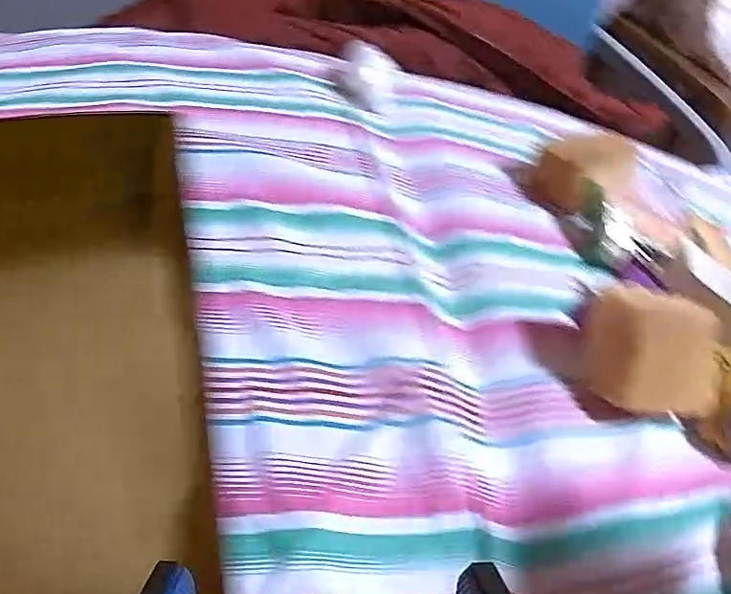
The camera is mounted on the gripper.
**how far away is the spot at pixel <518, 194> from the camera in this shot**
~15.9 in

**Between the spot at pixel <380, 84> and the spot at pixel <728, 336>, which is further from where the shot was taken?**
the spot at pixel <380, 84>

**Give me the range from the camera to the spot at pixel <31, 54>.**
~15.5 in

**Along the viewing direction, how far away is the spot at pixel <89, 63>?**
~15.5 in

**The spot at pixel <203, 327> is how far from the camera?**
~9.6 in

**In this picture, how far from the camera is the spot at pixel <375, 72>?**
~16.8 in

